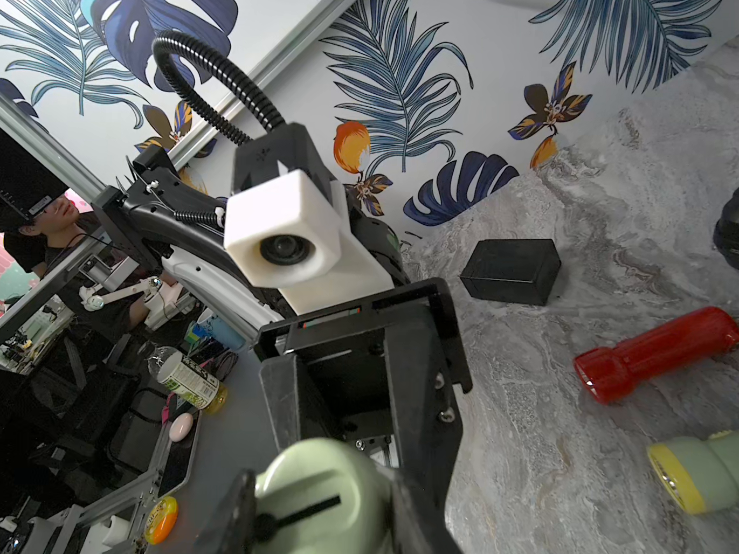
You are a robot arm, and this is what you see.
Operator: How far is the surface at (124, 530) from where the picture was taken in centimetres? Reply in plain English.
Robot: Looks like 62.8 cm.
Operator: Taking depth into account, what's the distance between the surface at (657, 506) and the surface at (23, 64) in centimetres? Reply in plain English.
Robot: That's roughly 92.6 cm.
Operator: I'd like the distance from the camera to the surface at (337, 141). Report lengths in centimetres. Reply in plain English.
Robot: 67.2 cm.
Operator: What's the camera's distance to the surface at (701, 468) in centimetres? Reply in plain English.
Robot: 29.2 cm.
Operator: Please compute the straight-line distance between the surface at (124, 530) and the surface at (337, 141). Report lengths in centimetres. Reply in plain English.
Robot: About 79.8 cm, straight-line.
